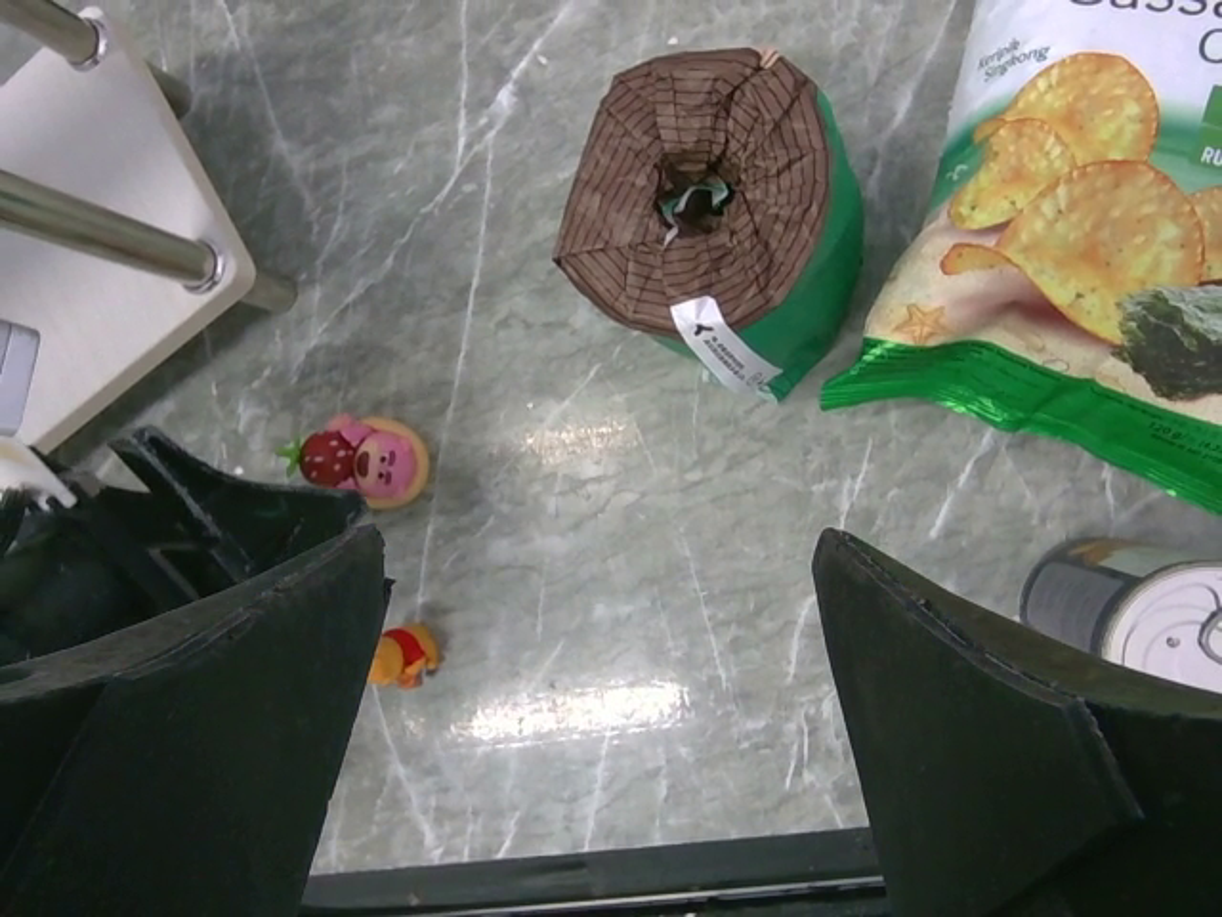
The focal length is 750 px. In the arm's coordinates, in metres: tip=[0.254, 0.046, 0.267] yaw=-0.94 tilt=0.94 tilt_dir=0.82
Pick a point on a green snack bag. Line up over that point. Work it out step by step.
Green snack bag: at (711, 230)
Going straight down, the gripper lands at: (748, 509)
Error right in the image ≈ -0.003 m
Error up in the image ≈ 0.120 m
Image right, in the arm's axes = (cos(yaw), sin(yaw)) = (cos(-0.94), sin(-0.94)) = (0.590, -0.808)
Image up, in the arm's axes = (-sin(yaw), cos(yaw)) = (0.808, 0.590)
Move = error right · image right + error up · image up = -0.003 · (0.590, -0.808) + 0.120 · (0.808, 0.590) = (0.095, 0.073) m
Target = tip + move = (0.254, 0.046) + (0.095, 0.073) = (0.349, 0.119) m
Distance to move = √(0.095² + 0.073²) = 0.120 m
Lined up before moving (within 0.02 m)? 0.120 ≥ 0.02, so no
